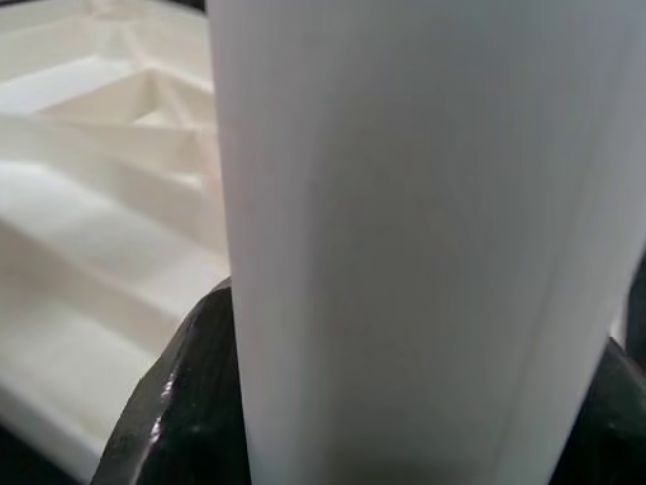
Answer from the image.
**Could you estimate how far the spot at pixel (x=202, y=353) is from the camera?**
63 mm

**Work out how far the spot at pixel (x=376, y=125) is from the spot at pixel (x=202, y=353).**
35 mm

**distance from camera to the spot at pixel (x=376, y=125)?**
46 mm

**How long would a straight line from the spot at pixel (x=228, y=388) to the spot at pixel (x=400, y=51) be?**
41 mm

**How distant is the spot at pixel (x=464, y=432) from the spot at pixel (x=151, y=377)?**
37 mm

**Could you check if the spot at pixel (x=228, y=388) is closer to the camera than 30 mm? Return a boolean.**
False

